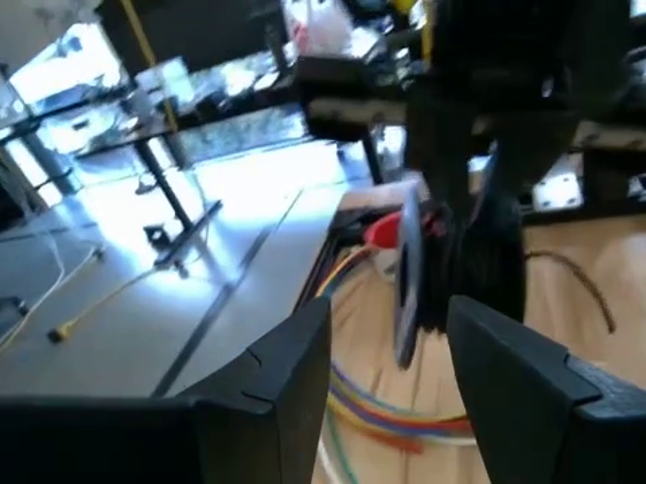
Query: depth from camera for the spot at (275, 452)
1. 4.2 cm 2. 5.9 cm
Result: 2.
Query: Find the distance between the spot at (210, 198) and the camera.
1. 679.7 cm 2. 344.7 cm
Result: 2.
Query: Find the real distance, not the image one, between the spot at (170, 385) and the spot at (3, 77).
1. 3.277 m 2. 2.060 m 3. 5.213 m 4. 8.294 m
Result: 1.
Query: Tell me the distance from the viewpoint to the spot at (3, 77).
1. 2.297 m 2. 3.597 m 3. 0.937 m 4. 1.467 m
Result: 2.
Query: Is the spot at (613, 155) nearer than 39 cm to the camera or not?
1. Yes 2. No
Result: 1.
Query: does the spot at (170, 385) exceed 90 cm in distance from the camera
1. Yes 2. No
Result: 1.
